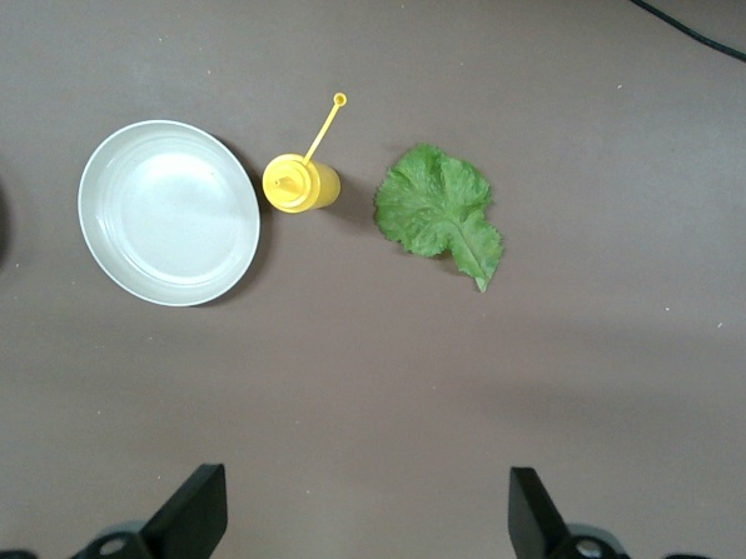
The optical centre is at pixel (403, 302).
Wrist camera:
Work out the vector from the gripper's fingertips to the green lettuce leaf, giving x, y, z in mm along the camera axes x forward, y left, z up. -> (353, -41, 169)
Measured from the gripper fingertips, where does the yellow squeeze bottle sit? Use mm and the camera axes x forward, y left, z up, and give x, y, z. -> (220, 73, 153)
